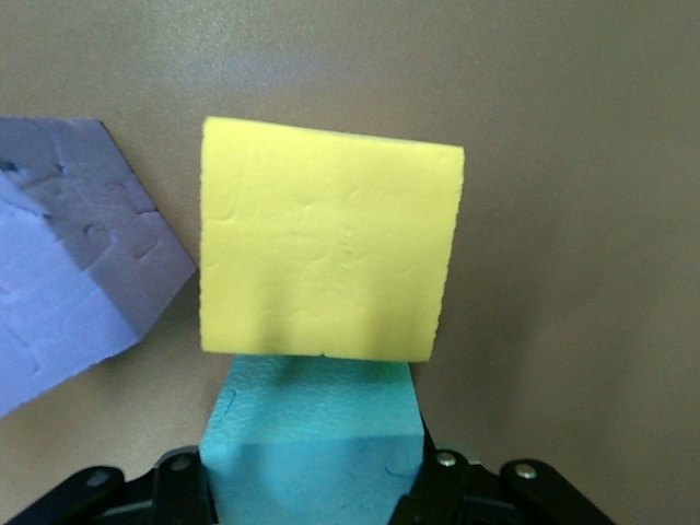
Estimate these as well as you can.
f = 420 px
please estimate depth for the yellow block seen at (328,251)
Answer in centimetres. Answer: 10.5 centimetres
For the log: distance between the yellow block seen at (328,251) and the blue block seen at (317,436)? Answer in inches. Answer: 1.9 inches
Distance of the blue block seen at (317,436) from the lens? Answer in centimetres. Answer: 10.9 centimetres
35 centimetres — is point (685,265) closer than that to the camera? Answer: yep
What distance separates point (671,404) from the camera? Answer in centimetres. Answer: 20.1 centimetres
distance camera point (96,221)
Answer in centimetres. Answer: 11.5 centimetres
